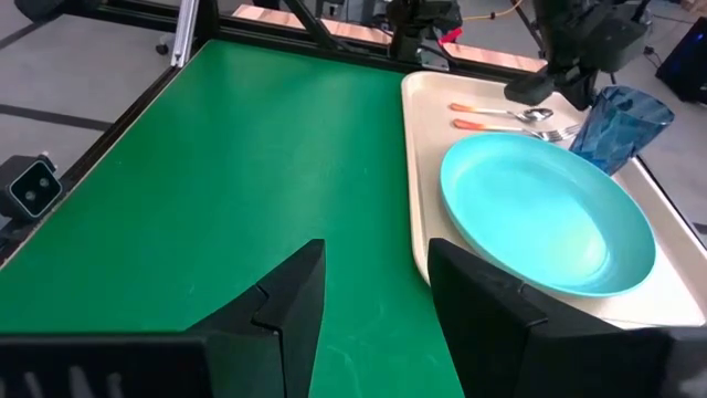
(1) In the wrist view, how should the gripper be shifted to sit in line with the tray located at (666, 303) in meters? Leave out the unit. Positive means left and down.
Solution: (-0.327, +0.187)
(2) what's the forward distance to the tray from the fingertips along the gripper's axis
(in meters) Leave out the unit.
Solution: 0.223
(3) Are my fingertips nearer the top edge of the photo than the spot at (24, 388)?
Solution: yes
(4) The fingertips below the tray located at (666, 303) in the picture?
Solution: no
